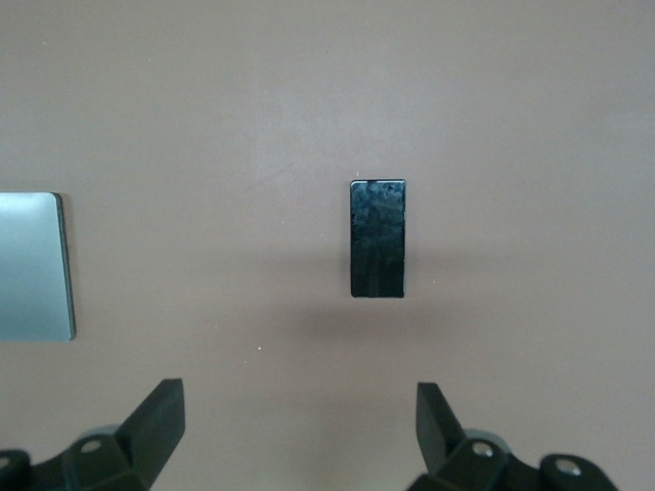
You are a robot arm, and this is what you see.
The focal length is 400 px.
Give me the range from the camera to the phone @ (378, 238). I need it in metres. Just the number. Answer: 0.523
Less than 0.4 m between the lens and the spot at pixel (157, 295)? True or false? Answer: false
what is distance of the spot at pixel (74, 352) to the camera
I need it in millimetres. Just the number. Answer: 574
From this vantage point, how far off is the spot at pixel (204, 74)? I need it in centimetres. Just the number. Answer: 51.1
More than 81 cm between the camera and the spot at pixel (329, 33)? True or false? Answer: false
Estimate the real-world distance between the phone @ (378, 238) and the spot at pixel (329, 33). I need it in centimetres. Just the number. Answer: 26.8
